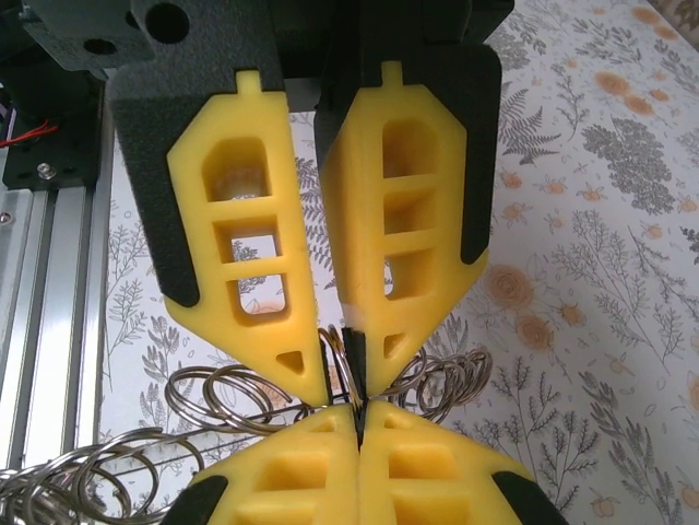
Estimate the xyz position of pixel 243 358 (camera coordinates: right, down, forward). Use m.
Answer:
(-0.021, 0.018, 0.081)

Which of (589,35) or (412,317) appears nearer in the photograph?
(412,317)

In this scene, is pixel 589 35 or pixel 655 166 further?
pixel 589 35

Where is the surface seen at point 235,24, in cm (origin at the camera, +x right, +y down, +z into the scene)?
(-1.8, -3.7, 6.6)

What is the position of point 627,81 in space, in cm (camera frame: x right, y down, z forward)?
(32.7, -21.5, 50.2)

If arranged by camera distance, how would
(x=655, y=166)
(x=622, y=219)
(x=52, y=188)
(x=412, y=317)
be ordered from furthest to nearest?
1. (x=655, y=166)
2. (x=622, y=219)
3. (x=52, y=188)
4. (x=412, y=317)

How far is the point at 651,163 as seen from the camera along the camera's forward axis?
0.43 metres

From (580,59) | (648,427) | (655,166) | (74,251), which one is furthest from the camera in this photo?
(580,59)

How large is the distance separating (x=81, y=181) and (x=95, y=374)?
0.17 m

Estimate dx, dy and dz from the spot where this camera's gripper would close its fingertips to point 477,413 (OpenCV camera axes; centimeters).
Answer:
(8.6, 7.0, 20.2)

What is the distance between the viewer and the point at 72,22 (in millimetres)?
74

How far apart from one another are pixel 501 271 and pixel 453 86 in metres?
0.30

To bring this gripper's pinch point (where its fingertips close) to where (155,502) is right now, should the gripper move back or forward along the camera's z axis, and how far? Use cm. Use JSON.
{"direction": "forward", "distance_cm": 16.0}

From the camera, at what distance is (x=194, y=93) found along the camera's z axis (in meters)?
0.07

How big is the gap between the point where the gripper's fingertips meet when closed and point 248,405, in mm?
214

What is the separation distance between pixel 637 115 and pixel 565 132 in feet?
0.33

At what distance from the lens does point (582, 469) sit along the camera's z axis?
282 mm

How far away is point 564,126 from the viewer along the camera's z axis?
0.45 m

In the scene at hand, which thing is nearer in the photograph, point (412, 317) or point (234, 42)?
point (234, 42)

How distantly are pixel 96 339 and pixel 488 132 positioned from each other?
312 millimetres

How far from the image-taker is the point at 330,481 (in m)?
0.06

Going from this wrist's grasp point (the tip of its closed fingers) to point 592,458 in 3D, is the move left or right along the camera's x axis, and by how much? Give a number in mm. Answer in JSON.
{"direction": "right", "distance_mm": 161}

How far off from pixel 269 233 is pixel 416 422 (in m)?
0.04

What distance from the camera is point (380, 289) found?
85 mm

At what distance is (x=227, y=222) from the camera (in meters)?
0.07

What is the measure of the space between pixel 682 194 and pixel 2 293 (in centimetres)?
59.9

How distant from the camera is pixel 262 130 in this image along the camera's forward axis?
69 mm
